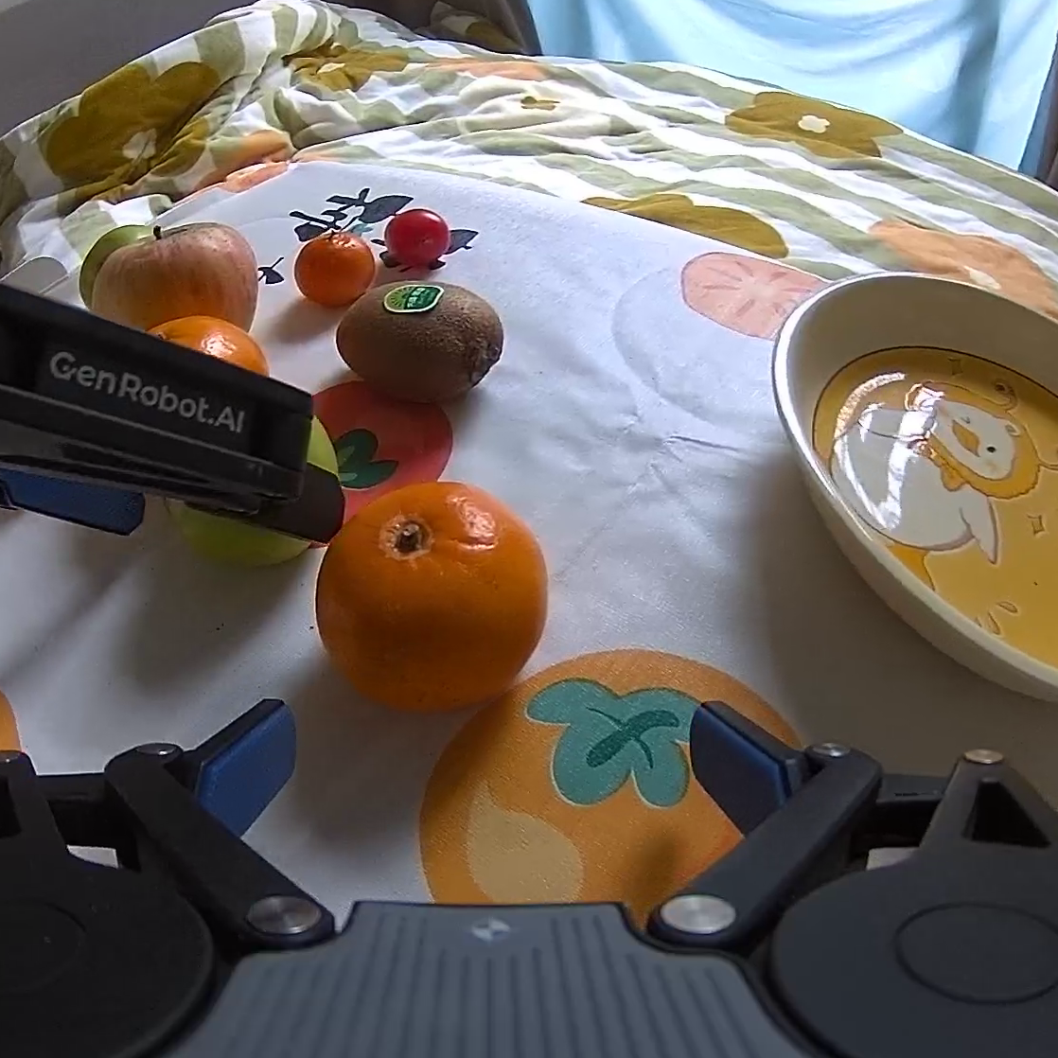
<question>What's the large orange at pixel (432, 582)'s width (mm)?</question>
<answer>Around 54 millimeters across.</answer>
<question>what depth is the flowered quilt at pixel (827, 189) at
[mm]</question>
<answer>That's 742 millimeters.</answer>
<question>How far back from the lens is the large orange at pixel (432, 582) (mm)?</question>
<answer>Somewhere near 154 millimeters.</answer>
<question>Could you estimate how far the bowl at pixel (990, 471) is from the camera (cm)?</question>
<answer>I'd estimate 21 centimeters.</answer>
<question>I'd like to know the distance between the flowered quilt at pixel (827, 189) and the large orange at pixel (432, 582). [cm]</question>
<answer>About 87 centimeters, straight-line.</answer>
